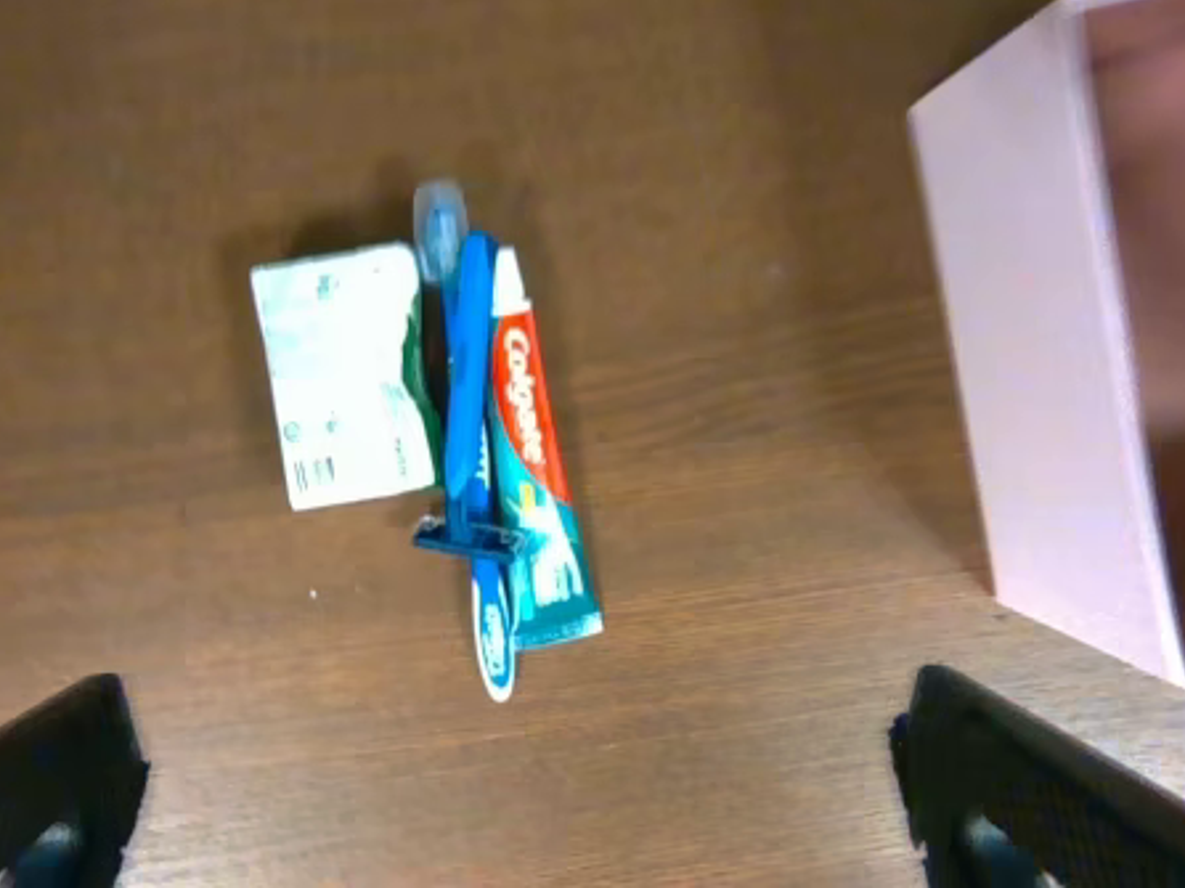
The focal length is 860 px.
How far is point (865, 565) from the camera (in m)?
0.323
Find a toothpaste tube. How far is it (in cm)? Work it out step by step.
Location: (558, 613)
Edge pixels: (512, 250), (559, 642)
Span in pixels = sqrt((559 - 512)^2 + (642 - 250)^2) = 395 px
Real span ≈ 14.4 cm
Depth = focal length * real span / span in pixels = 860 * 14.4 / 395 = 31.4 cm
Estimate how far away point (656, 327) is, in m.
0.322
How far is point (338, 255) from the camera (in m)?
0.293
